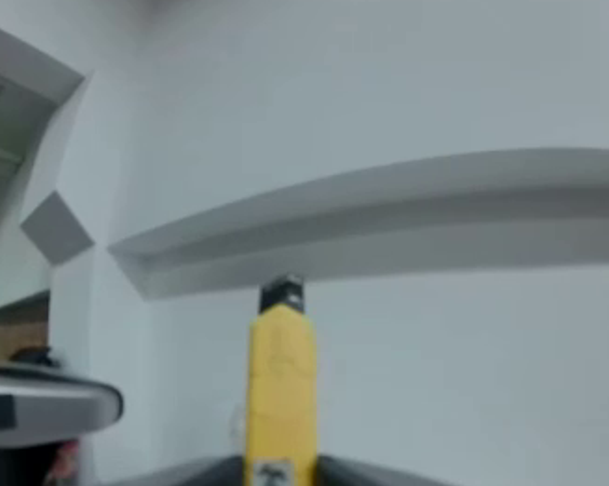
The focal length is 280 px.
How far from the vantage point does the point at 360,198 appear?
60.1 centimetres

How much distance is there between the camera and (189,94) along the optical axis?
78.6cm

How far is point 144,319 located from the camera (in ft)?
2.69

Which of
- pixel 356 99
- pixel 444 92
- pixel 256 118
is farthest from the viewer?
pixel 256 118

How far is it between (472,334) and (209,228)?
25.69 inches

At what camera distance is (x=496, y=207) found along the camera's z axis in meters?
0.55

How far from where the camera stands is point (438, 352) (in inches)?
19.77

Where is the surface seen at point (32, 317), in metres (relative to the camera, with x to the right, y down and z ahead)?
(-1.815, 0.379, 1.343)

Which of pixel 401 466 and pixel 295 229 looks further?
pixel 295 229

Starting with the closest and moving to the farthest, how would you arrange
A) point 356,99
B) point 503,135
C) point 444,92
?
point 503,135
point 444,92
point 356,99

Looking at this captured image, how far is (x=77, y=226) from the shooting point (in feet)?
2.31

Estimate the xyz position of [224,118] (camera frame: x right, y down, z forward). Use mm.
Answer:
(-186, -311, 675)

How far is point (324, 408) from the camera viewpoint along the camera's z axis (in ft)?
1.77

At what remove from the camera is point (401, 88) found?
510 mm

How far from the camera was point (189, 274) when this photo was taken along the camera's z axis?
809 millimetres

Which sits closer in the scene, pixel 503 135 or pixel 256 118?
pixel 503 135

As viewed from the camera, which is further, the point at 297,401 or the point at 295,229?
the point at 295,229

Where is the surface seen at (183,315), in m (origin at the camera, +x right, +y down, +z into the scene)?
(-0.364, 0.207, 0.774)

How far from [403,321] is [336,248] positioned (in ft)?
0.72

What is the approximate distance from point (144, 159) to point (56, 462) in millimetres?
844

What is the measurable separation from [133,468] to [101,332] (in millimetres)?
481

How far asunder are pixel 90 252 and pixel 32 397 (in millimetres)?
854

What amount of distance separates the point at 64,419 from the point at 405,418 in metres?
0.57
